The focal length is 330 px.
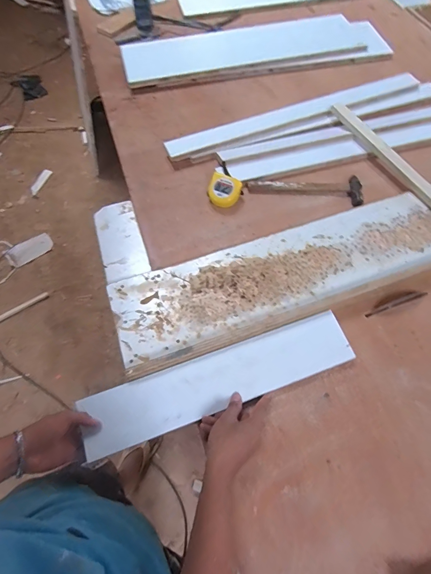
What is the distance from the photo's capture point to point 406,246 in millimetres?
736

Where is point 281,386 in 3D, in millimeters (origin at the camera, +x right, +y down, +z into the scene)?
(122, 184, 600)

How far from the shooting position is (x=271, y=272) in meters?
0.710

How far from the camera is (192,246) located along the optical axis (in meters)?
0.768

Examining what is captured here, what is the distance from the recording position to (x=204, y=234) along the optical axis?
78.4 centimetres

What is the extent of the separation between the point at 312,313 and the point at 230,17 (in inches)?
49.14

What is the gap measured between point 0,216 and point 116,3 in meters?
1.174

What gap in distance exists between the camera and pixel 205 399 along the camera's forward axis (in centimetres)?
58.2

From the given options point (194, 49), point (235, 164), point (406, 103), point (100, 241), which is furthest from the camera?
point (194, 49)

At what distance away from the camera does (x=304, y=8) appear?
1.286m

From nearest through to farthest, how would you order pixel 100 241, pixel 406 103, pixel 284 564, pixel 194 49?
pixel 284 564, pixel 100 241, pixel 406 103, pixel 194 49

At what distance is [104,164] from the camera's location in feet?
6.289

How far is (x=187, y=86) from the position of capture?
1.055 meters

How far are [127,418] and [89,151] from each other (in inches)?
74.78

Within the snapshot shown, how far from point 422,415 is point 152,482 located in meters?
1.054

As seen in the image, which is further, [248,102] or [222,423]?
[248,102]

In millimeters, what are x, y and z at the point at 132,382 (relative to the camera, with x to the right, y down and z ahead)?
(-149, 172, 591)

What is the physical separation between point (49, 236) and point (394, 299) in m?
1.682

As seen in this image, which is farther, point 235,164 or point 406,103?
point 406,103

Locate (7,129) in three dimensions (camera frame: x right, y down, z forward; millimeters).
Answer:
(-1313, -993, 2065)

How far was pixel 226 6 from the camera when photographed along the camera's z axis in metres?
1.293

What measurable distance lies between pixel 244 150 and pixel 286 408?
67.1 centimetres

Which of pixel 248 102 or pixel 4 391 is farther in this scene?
pixel 4 391
